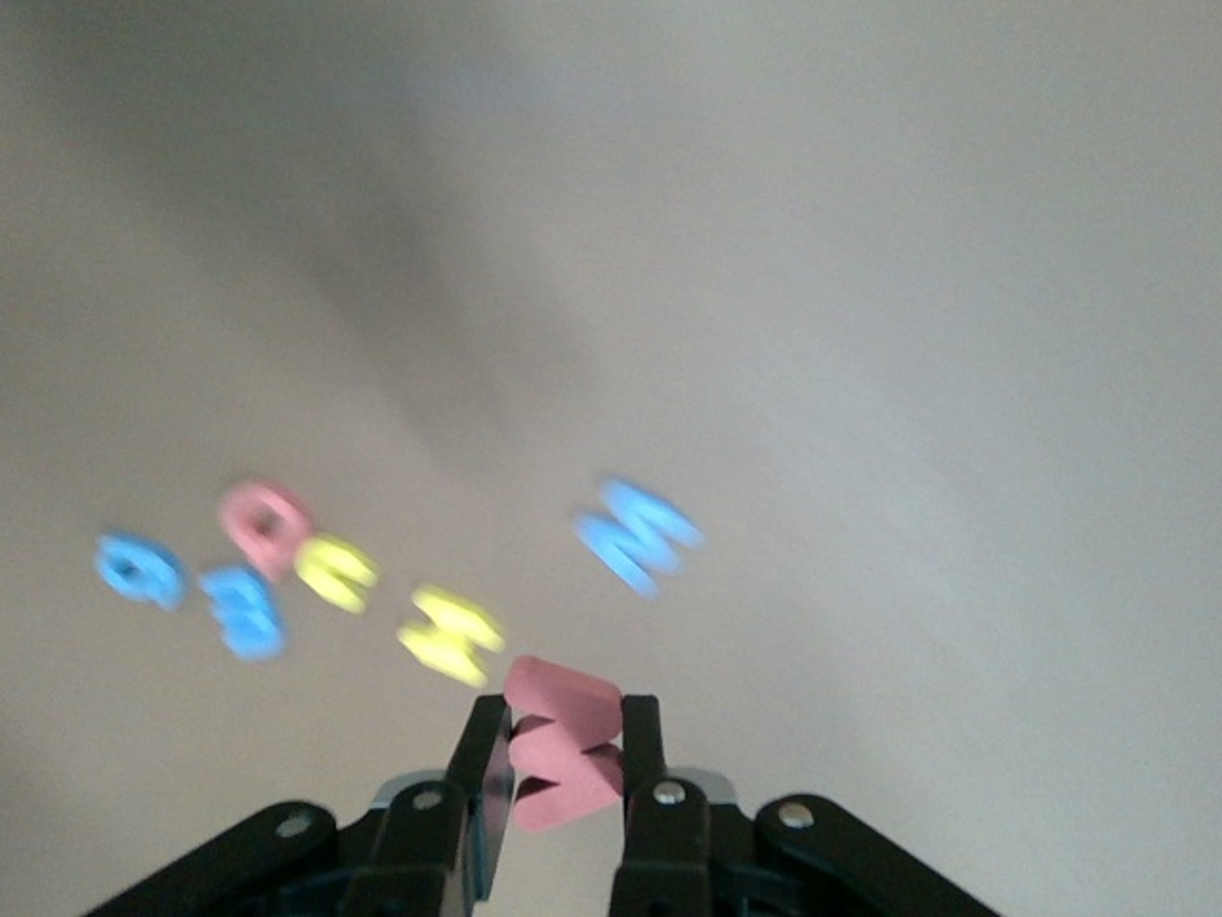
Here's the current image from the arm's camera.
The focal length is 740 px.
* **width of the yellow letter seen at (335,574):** 0.03 meters
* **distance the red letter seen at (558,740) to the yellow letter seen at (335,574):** 0.20 meters
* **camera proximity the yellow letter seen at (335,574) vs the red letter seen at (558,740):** the red letter
